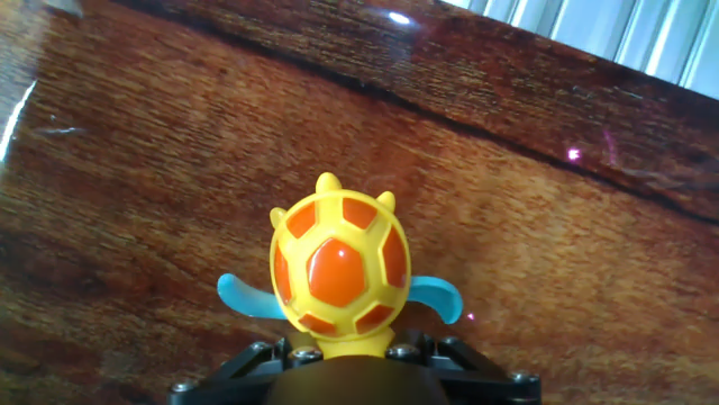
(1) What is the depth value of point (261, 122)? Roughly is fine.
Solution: Around 29 cm
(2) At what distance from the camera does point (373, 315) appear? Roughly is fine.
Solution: Around 14 cm
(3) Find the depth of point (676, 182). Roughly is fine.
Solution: Around 28 cm
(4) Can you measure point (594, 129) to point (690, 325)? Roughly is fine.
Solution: Around 12 cm
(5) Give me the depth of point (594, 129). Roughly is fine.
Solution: Around 28 cm
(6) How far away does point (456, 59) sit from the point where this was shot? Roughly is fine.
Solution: Around 29 cm
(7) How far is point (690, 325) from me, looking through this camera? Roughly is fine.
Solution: Around 28 cm
